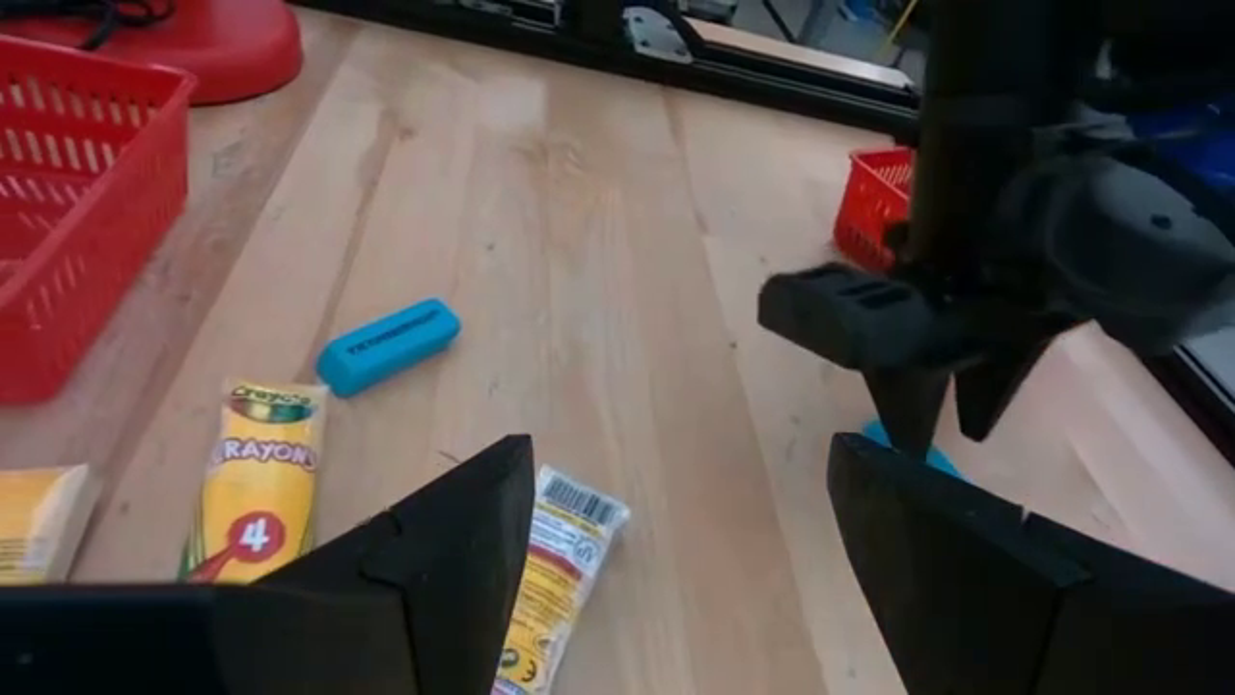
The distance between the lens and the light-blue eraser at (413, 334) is 26 cm.
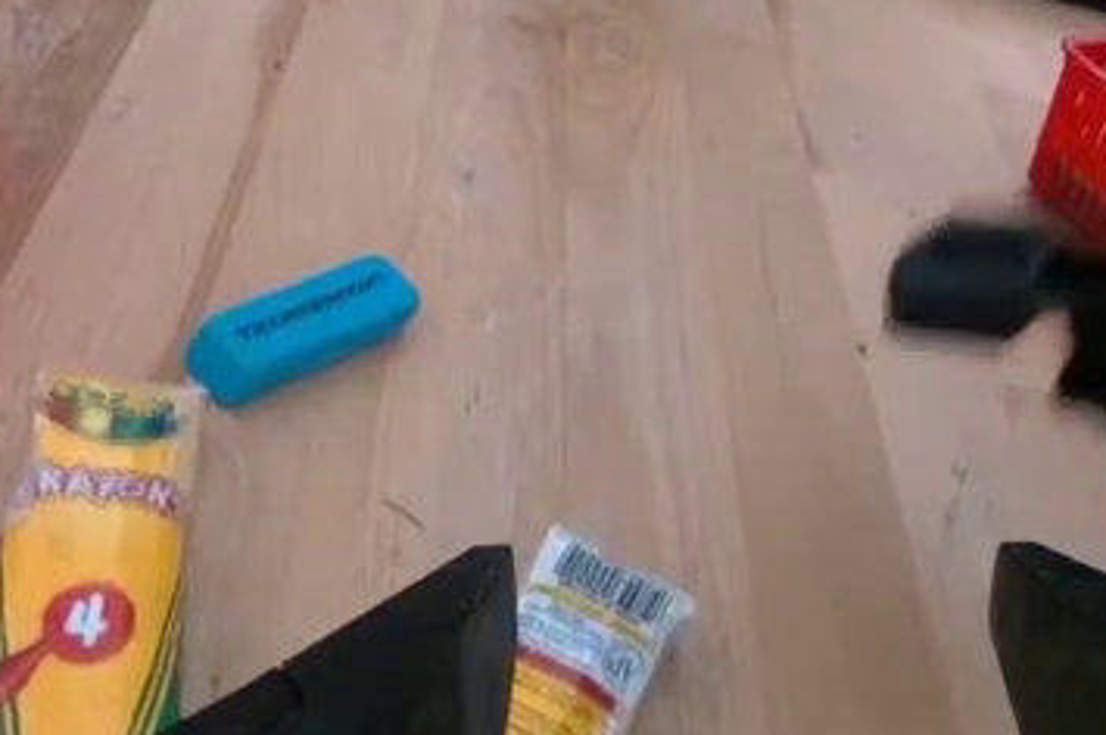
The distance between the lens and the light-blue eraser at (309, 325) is 25 cm.
